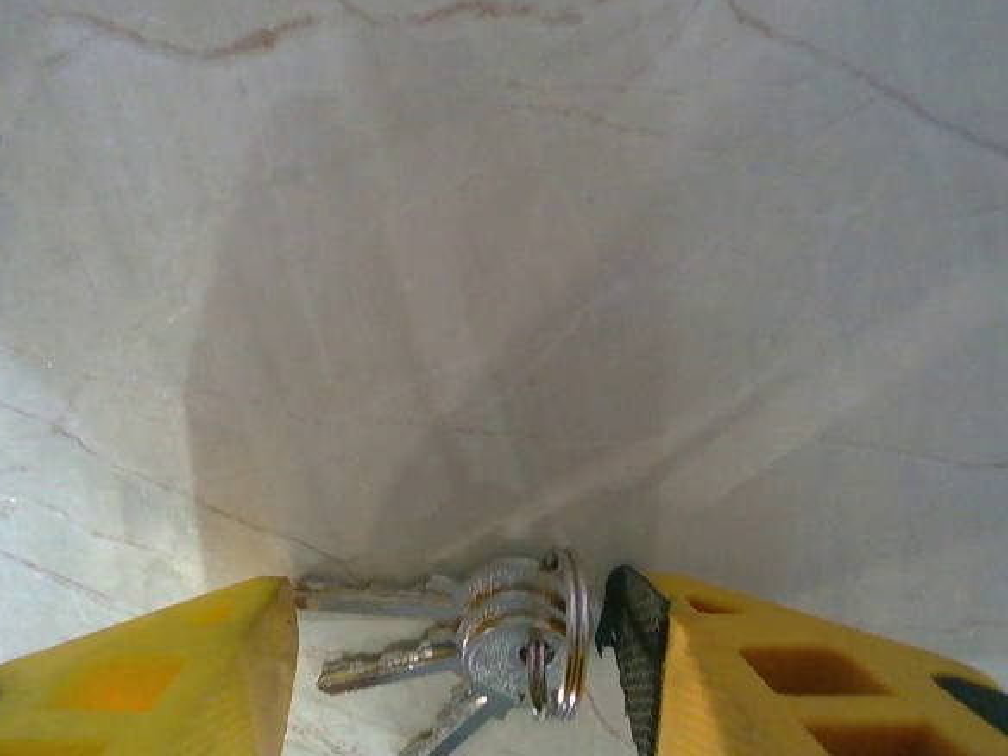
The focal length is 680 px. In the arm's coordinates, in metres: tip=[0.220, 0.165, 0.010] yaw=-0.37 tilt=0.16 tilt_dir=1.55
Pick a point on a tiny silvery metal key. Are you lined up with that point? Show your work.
Tiny silvery metal key: at (511, 632)
Going straight down, the gripper lands at: (458, 613)
Error right in the picture ≈ 0.007 m
Error up in the picture ≈ -0.001 m
Picture right, in the arm's axes = (cos(yaw), sin(yaw)) = (cos(-0.37), sin(-0.37)) = (0.932, -0.362)
Picture up, in the arm's axes = (-sin(yaw), cos(yaw)) = (0.362, 0.932)
Move = error right × picture right + error up × picture up = 0.007 × (0.932, -0.362) + (-0.001) × (0.362, 0.932) = (0.006, -0.003) m
Target = tip + move = (0.220, 0.165) + (0.006, -0.003) = (0.226, 0.162) m
Length of the move = √(0.006² + (-0.003)²) = 0.007 m
Lined up (within 0.02 m)? 0.007 < 0.02, so yes
